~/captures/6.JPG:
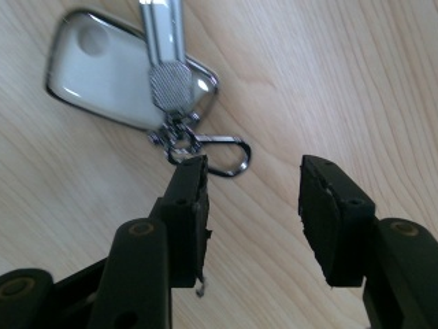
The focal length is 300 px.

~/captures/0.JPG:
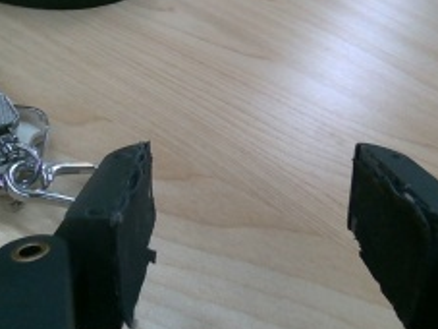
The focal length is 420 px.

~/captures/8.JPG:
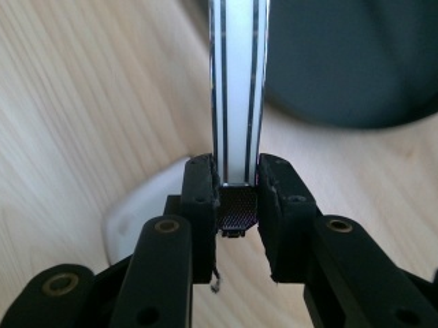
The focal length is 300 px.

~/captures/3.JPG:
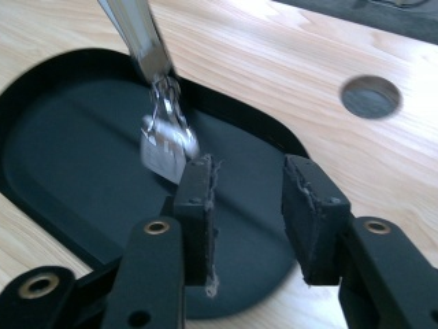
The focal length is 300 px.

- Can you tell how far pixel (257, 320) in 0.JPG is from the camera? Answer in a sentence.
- It's 156 millimeters away.
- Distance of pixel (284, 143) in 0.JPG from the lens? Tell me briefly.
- Roughly 210 millimeters.
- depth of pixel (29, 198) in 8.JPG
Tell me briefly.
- Close to 170 millimeters.
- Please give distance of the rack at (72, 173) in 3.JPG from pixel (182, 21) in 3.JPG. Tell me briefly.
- Just about 208 millimeters.
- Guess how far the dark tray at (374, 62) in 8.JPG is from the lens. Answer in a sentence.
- I'd say 169 millimeters.
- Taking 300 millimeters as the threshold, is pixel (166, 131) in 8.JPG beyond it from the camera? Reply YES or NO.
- NO.
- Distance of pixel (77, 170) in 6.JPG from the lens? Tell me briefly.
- Roughly 151 millimeters from the viewpoint.
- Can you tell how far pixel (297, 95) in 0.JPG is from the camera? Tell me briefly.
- Estimated at 234 millimeters.
